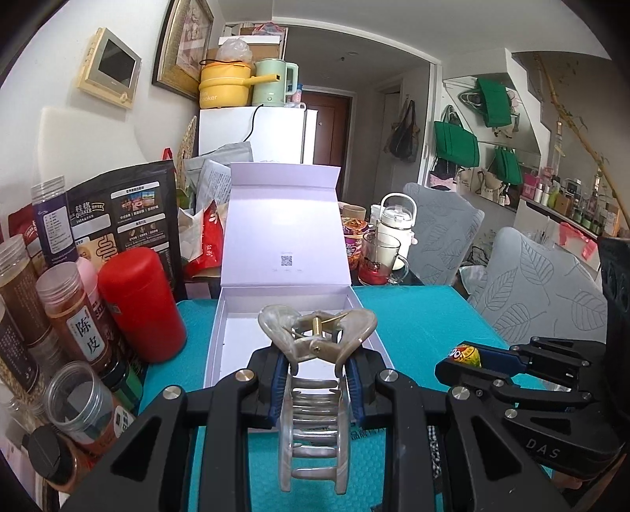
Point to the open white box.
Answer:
(252, 311)

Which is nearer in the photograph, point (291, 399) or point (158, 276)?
point (291, 399)

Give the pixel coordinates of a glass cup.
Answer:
[380,260]

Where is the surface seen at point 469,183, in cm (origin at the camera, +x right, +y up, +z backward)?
(146.9, 77.9, -183.2)

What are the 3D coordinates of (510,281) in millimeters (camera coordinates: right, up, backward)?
(497, -36, -461)

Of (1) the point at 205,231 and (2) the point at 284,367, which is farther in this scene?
(1) the point at 205,231

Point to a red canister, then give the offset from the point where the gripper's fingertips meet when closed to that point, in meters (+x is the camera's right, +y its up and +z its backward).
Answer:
(142, 303), offset (-0.215, -0.012, -0.115)

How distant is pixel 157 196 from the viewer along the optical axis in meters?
0.318

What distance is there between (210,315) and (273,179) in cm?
29.2

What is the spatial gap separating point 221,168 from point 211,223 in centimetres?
17.3

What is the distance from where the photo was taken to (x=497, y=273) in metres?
0.493

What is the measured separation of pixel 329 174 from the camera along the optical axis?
478mm

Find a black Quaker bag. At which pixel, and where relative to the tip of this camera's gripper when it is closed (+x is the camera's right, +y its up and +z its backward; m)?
(126, 212), offset (-0.286, 0.117, -0.152)

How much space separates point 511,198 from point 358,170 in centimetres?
222.1

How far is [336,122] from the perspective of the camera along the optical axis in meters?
3.399

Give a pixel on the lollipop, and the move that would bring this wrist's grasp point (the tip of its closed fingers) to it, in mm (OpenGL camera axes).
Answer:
(465, 353), offset (102, -23, -2)

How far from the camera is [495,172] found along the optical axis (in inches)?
68.82

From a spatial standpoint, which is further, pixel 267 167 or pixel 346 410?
pixel 267 167

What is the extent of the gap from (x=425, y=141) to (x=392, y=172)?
0.743 metres

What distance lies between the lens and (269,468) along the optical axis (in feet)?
0.615

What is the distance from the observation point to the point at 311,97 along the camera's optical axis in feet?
10.341

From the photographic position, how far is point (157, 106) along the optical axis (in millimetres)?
533
